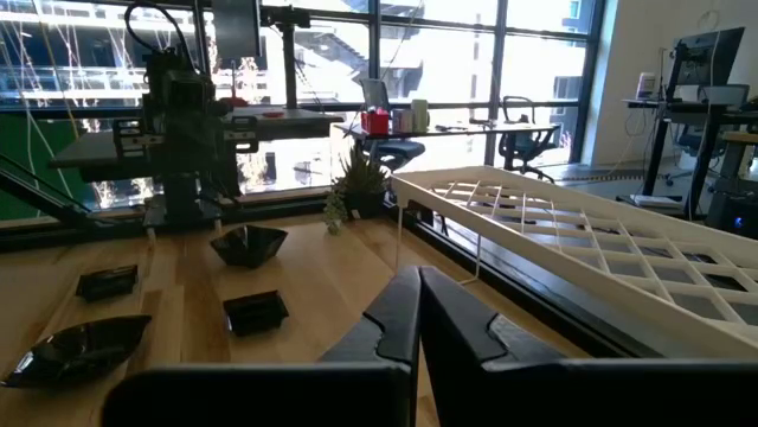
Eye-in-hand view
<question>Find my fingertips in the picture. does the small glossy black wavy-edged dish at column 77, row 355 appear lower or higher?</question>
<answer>In the picture, the small glossy black wavy-edged dish at column 77, row 355 appears lower than the fingertips.</answer>
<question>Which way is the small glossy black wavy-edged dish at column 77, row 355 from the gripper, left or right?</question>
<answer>Left for the small glossy black wavy-edged dish at column 77, row 355.</answer>
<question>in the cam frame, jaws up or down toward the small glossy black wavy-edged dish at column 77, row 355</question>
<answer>Shift down, then it points at the small glossy black wavy-edged dish at column 77, row 355.</answer>
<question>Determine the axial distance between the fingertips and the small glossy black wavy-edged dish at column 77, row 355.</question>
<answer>Still 19.1 cm.</answer>
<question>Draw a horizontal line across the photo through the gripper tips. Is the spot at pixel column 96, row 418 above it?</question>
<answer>No.</answer>
